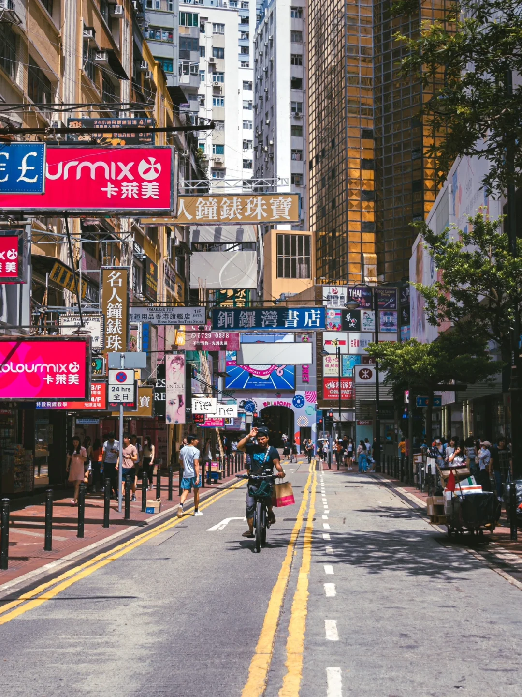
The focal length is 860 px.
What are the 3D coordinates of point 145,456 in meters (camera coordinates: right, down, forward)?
(-4.06, 3.77, 30.03)

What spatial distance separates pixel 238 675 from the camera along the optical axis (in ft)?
21.8

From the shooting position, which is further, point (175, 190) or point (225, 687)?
point (175, 190)

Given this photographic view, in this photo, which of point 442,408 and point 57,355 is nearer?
point 57,355

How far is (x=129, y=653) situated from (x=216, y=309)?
23.2 m

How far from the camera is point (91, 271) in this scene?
3025 cm

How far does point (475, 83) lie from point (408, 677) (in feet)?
32.3

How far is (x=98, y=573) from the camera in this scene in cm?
1224

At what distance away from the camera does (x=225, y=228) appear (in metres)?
42.5

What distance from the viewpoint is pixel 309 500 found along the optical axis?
85.7 ft

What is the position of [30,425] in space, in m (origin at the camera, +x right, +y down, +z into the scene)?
(-6.95, 2.31, 25.84)

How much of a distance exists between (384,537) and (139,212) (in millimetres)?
7686

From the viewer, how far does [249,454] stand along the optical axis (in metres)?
14.6

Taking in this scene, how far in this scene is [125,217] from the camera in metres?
14.8

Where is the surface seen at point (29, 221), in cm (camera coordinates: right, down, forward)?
(-485, -265, 1795)

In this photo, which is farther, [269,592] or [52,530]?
[52,530]

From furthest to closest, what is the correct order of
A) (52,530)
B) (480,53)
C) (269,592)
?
(52,530) → (480,53) → (269,592)

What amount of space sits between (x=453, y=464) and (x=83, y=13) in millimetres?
21717

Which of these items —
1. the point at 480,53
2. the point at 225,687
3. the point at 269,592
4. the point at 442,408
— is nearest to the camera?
the point at 225,687

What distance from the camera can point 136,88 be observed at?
4294cm

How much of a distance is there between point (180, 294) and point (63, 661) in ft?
171

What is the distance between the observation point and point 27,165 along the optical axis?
14.4 meters

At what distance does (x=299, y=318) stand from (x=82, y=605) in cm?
2058
